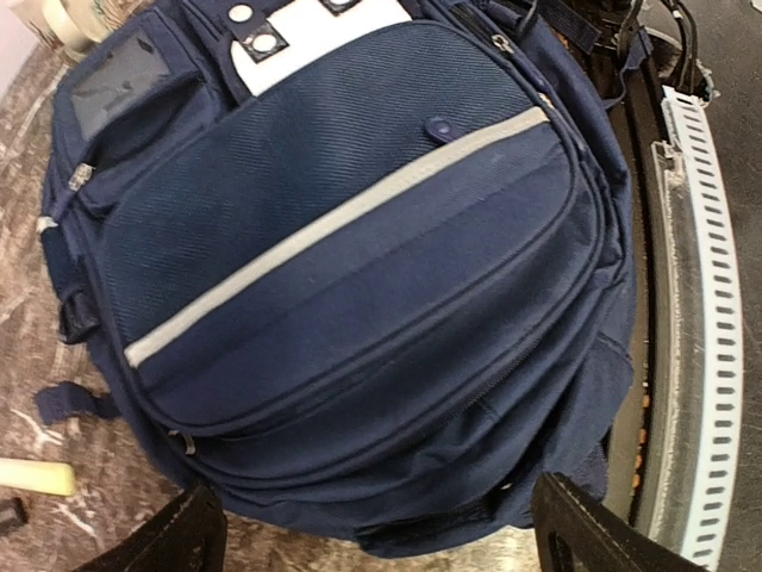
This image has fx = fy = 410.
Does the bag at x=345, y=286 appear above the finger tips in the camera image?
Yes.
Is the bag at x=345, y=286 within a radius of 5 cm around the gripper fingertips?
No
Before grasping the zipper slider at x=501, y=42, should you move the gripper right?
Yes
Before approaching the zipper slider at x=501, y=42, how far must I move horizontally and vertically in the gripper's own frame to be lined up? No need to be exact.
You'd move 0.07 m to the right and 0.14 m up.
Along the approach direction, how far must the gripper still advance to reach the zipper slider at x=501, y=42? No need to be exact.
That'd be 0.18 m.
